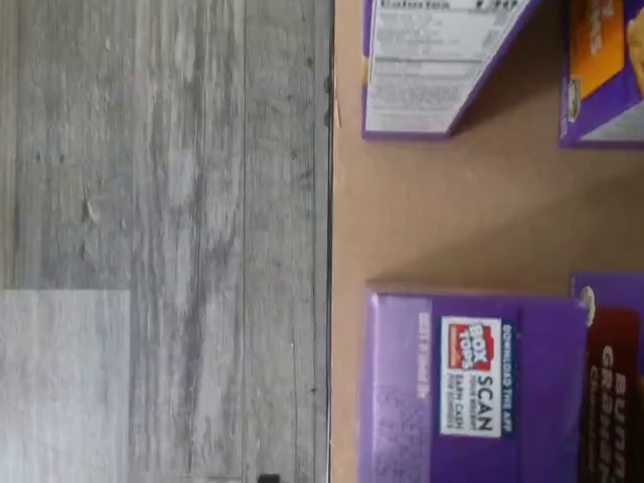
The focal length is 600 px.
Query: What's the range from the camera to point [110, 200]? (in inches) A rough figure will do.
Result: Point [110, 200] sits about 16 inches away.
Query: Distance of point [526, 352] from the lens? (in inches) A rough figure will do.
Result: I'd estimate 5 inches.
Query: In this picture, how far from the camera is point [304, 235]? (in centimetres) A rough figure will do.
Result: It's 41 centimetres away.
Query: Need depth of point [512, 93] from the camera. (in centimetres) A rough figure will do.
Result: Close to 33 centimetres.
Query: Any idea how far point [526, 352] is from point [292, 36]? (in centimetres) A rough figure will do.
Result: Roughly 33 centimetres in a straight line.
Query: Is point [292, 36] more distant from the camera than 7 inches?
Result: Yes.
